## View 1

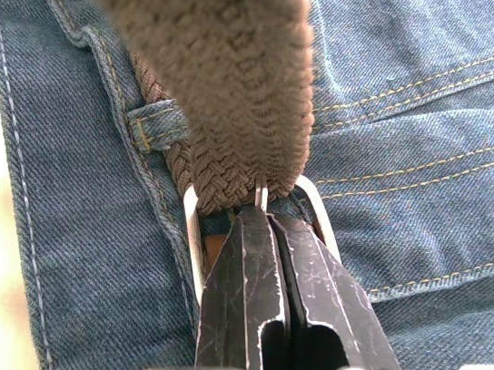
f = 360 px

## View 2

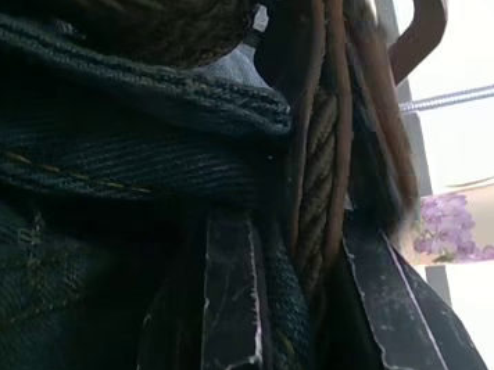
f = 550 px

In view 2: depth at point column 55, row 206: 8 centimeters
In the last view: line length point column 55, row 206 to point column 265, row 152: 3 centimeters
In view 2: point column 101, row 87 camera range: 8 centimeters
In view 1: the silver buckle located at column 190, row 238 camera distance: 10 centimeters
